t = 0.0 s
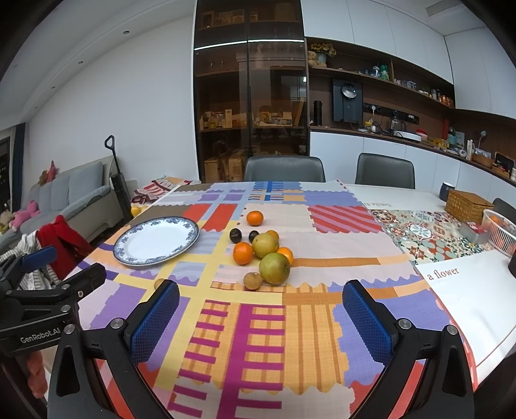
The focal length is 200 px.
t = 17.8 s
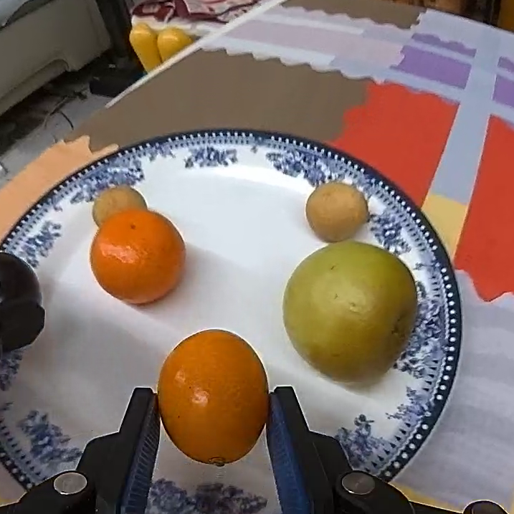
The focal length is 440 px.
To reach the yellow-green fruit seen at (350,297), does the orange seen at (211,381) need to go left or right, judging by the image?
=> right
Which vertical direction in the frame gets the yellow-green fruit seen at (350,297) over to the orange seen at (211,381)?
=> down
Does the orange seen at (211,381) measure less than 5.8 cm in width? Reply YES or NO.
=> YES
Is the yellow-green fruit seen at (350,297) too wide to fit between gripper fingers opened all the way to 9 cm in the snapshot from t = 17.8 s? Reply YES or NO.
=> NO
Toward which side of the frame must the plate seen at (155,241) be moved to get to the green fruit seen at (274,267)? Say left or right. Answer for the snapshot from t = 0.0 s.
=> right
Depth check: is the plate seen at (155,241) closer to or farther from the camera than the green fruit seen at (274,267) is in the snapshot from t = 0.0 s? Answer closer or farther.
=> farther
